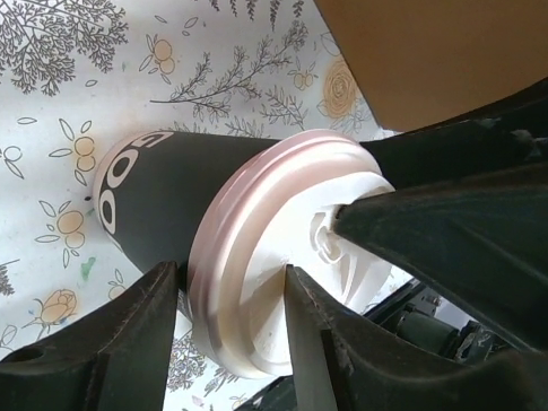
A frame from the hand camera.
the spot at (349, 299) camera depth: 0.173 m
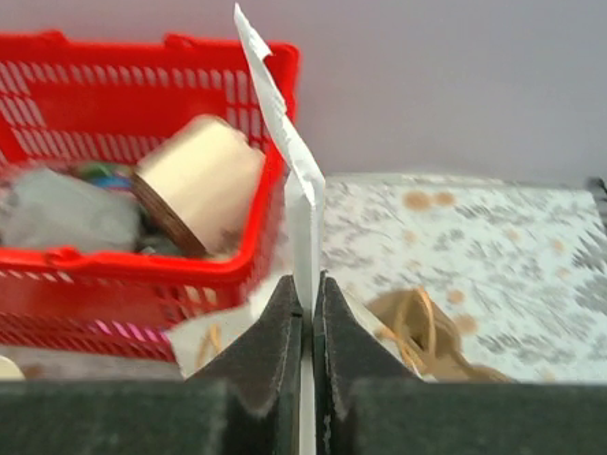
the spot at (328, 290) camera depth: 0.131 m
